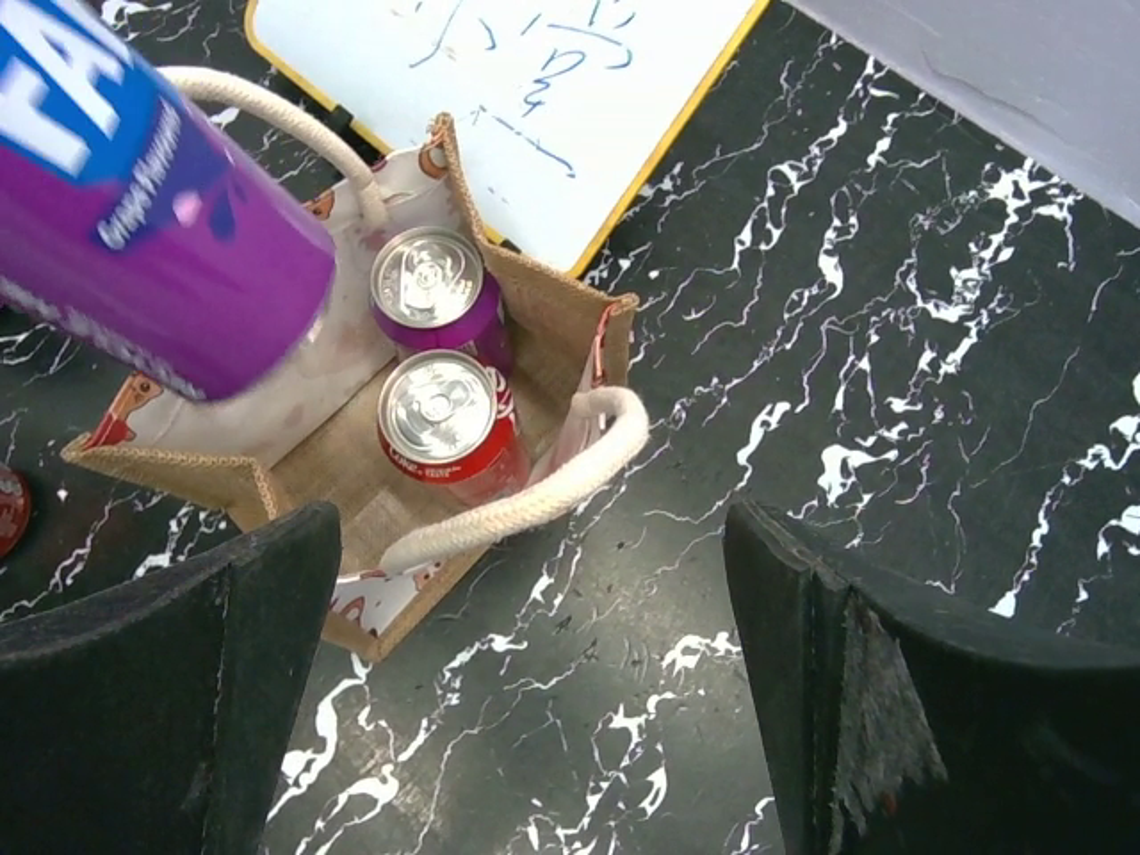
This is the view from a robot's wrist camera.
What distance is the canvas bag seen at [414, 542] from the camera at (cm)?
Around 20 centimetres.
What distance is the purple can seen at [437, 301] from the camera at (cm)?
Around 33 centimetres.
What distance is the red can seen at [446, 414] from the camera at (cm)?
Around 31 centimetres.
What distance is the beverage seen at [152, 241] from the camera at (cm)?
Around 15 centimetres.
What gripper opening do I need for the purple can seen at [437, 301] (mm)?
About 61 millimetres.
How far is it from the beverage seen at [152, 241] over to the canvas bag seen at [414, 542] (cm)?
It comes to 10 centimetres.
